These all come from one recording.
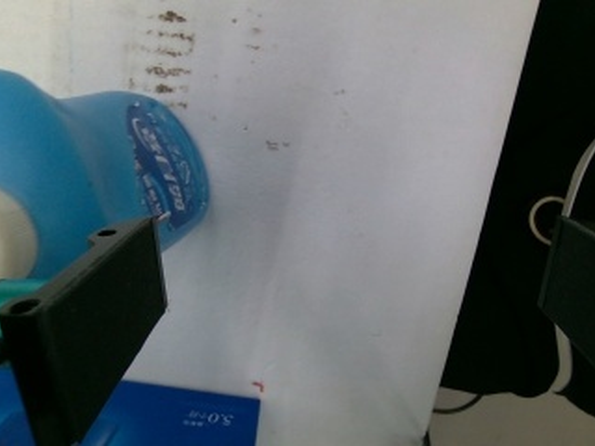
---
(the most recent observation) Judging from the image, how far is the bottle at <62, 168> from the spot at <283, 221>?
0.184 m
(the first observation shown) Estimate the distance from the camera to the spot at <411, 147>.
0.287 m
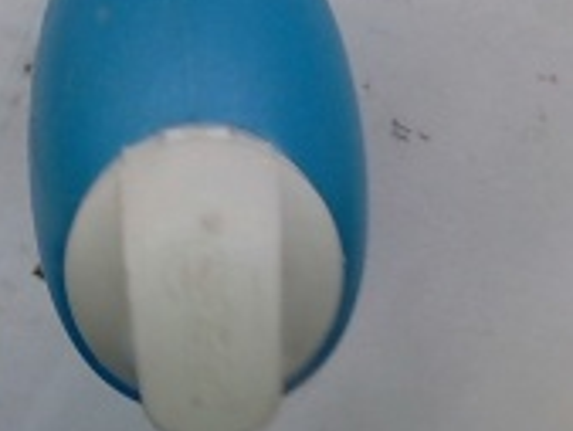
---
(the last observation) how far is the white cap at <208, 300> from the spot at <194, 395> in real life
0.013 m
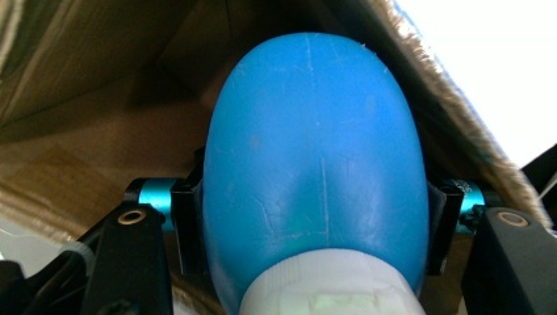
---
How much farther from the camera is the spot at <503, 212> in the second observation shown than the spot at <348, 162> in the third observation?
0.226 m
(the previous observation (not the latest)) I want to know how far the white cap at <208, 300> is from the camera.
0.090 m
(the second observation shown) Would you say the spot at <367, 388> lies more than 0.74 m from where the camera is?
No
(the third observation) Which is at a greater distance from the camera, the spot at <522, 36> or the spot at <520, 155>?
The spot at <520, 155>
